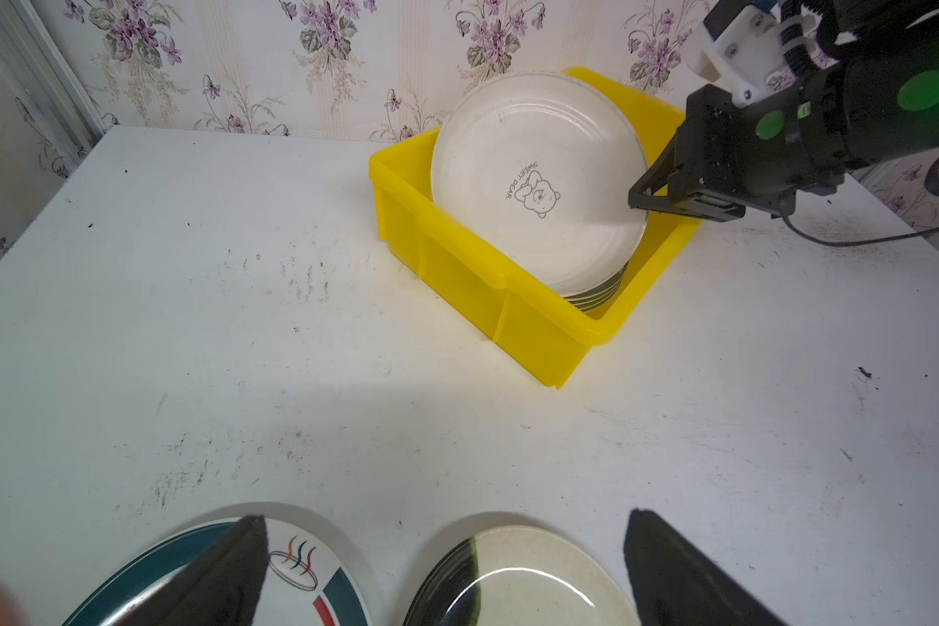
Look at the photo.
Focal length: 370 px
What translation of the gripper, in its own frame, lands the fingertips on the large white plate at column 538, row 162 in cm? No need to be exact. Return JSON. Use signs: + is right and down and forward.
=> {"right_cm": 9, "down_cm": -6, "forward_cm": 32}
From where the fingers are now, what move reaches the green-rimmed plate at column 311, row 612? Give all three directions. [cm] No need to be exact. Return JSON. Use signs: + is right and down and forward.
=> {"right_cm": -8, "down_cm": 15, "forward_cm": 6}
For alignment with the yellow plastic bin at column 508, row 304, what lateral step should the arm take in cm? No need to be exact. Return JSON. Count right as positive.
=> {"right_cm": 5}
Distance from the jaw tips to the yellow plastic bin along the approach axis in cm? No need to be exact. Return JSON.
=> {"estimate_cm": 20}
